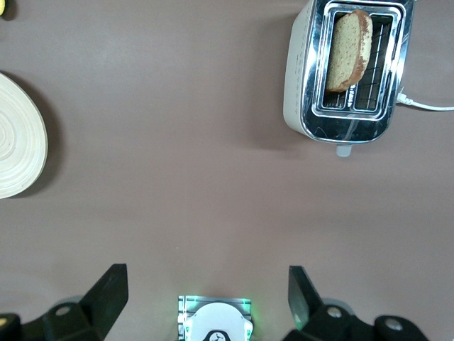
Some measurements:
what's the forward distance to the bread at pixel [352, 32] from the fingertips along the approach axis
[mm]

252 millimeters

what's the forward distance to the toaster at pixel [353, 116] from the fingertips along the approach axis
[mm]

289 millimeters

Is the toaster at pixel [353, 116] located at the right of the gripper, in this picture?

Yes

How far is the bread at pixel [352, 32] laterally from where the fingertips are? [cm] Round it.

Right by 19 centimeters

